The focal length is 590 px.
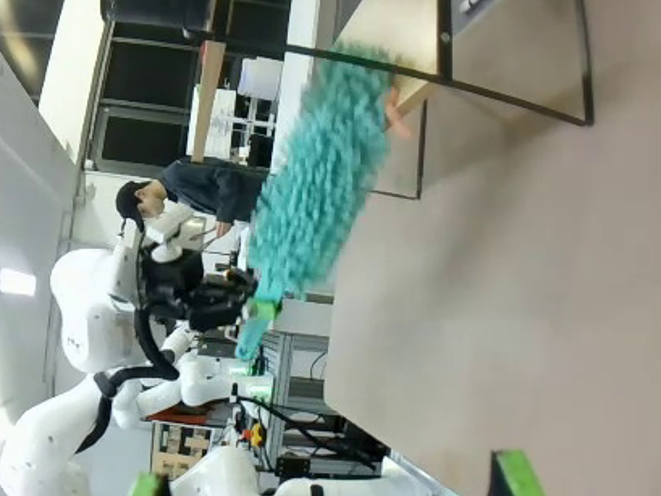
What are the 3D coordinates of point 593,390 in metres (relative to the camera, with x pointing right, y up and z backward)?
(0.216, -0.109, -0.438)

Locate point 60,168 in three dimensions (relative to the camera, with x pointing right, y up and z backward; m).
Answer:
(-2.568, 0.813, -5.246)

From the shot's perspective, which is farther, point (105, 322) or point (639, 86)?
point (105, 322)

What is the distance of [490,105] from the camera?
0.69 m

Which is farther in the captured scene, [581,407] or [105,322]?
[105,322]

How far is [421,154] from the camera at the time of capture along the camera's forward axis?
872 millimetres

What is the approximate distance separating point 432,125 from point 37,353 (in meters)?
5.11

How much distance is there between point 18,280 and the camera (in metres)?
4.26

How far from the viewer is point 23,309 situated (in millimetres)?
4396

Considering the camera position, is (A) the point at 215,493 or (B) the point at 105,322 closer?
(B) the point at 105,322

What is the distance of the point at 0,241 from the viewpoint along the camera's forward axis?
3.77 metres

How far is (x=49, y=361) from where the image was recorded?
529.3 centimetres

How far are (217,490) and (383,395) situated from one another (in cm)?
33.0

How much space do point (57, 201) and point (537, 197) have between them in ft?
18.10

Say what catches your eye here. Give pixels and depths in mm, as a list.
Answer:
- shelf (506, 20): 658 mm

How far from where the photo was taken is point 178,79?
586.4 centimetres

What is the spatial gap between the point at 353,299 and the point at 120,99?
17.783 feet

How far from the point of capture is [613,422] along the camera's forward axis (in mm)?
408
